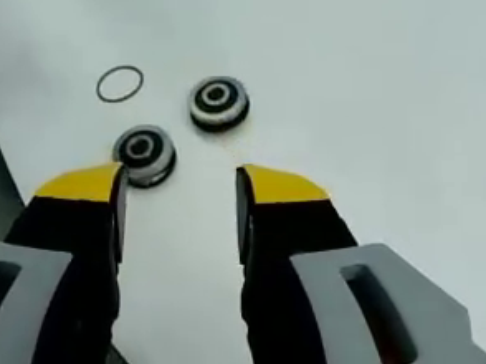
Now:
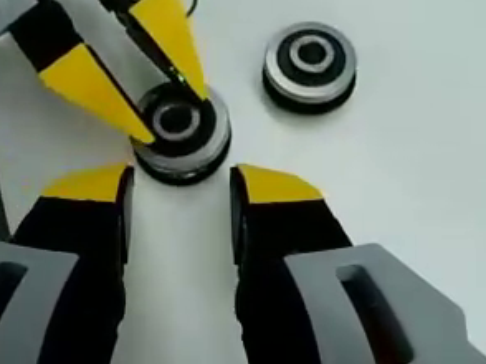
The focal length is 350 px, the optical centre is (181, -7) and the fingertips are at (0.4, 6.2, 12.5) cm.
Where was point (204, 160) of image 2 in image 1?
[157, 169]
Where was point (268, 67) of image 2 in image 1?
[191, 106]
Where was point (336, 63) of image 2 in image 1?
[232, 97]
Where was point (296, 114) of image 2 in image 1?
[212, 132]
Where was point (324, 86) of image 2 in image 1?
[226, 112]
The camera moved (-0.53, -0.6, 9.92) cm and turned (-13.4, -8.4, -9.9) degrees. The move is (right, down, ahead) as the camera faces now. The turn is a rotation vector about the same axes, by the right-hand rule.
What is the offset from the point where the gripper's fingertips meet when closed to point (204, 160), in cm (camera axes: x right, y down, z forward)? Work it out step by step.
Same point in image 1: (157, 169)
Lens distortion: too large to triangulate
Estimated depth ~ 12.3 cm
Right of the camera ~ 0.9 cm
Down from the camera ~ 6.4 cm
From the fingertips = (right, down, depth) - fingertips = (0.9, 6.4, 12.3) - (0.4, 6.2, 12.5) = (0.5, 0.2, -0.2) cm
Is that point where the fingertips would close? yes
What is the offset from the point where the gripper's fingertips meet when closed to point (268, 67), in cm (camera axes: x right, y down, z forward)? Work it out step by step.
Same point in image 1: (191, 106)
Lens distortion: too large to triangulate
Estimated depth ~ 14.6 cm
Right of the camera ~ 3.8 cm
Down from the camera ~ 3.2 cm
From the fingertips = (right, down, depth) - fingertips = (3.8, 3.2, 14.6) - (0.4, 6.2, 12.5) = (3.4, -3.0, 2.1) cm
Is that point where the fingertips would close? no
